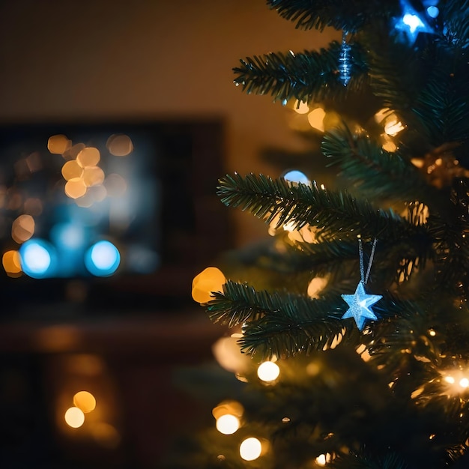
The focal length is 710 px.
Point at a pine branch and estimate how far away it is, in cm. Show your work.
Pixel: (291, 318)
Opposite edges: (208, 315), (412, 314)
Apparent span = √((412 − 208)² + (315 − 314)²) = 204 px
True span ≈ 20.0 cm
Distance = focal length × true span / apparent span = 710 × 20.0 / 204 = 69.6 cm
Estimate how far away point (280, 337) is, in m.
0.685
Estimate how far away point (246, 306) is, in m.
0.692
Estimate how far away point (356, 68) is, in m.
0.762
